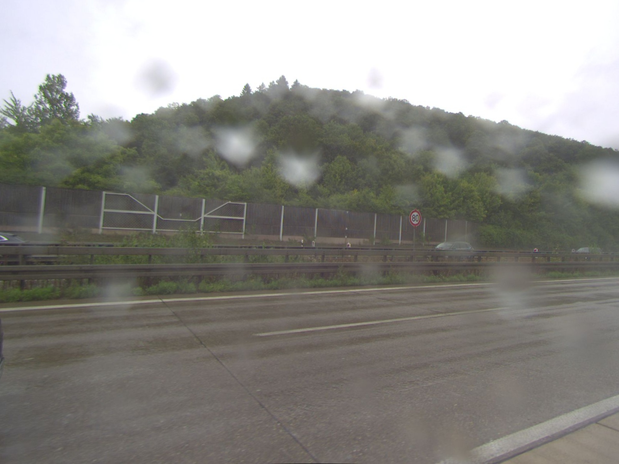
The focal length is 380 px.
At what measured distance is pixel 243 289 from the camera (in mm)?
10468

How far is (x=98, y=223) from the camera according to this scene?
31.3 metres

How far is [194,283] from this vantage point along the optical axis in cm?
1032

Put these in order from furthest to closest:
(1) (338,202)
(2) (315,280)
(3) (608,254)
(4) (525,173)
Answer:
(4) (525,173) > (1) (338,202) > (3) (608,254) > (2) (315,280)

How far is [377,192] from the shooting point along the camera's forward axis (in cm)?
5486

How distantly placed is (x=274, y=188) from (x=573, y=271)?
2795 centimetres

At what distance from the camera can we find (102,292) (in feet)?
29.6

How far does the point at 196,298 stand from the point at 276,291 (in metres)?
2.12

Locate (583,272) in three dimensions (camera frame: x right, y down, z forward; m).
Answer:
(14.24, 2.02, 19.48)

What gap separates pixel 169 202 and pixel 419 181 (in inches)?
941

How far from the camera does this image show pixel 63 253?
9.79m

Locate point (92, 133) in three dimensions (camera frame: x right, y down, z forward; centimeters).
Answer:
(-1981, -857, 3522)

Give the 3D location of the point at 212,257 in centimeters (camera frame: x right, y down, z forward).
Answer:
(-278, 72, 1100)

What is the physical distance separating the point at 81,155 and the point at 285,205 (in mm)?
18385

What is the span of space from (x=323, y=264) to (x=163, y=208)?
25.3 metres

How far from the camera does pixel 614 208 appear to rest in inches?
3039

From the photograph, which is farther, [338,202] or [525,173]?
[525,173]

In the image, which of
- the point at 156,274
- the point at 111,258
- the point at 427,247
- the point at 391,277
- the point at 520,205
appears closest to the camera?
the point at 111,258

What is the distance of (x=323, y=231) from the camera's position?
41.4m

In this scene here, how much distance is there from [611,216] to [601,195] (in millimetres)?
4486

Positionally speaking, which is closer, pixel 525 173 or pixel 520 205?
pixel 520 205

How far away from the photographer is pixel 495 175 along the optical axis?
70618 millimetres

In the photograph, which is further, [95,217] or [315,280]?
[95,217]
